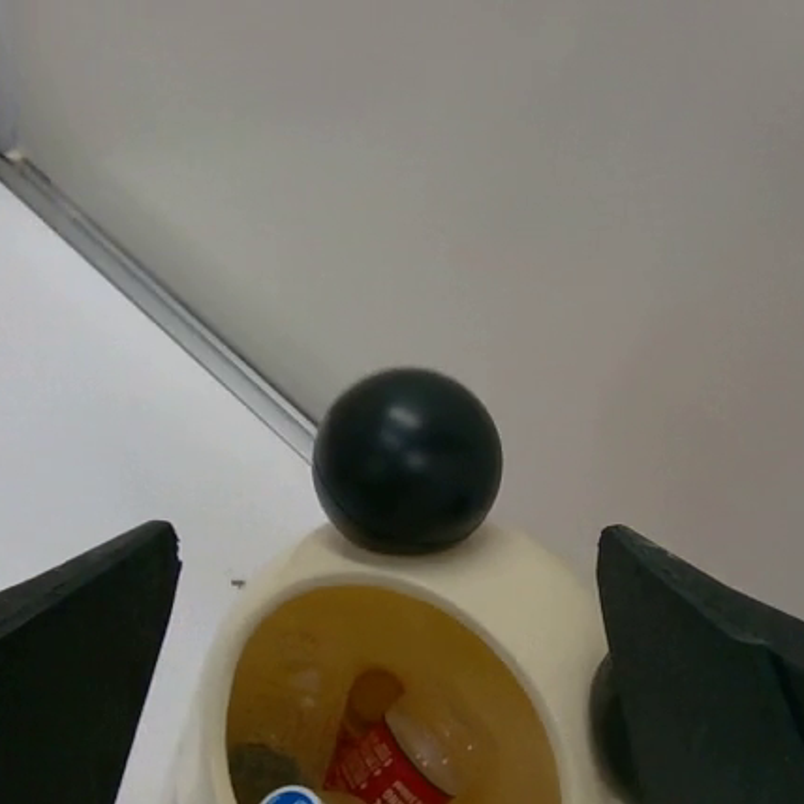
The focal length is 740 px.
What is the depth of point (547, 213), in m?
0.51
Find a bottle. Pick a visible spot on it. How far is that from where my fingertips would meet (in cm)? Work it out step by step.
Where the fingertips would meet: at (384, 540), depth ≈ 14.9 cm
Bottle: at (419, 756), depth ≈ 41.1 cm
Ahead = object depth − fingertip depth = 41.1 − 14.9 = 26.2 cm
Right of the fingertips ≈ 1.0 cm
Down from the fingertips ≈ 15.5 cm
Distance = √(ahead² + right² + down²) = √(26.2² + 1.0² + 15.5²) = 30.5 cm
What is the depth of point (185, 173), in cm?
72.9
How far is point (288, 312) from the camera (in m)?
0.72
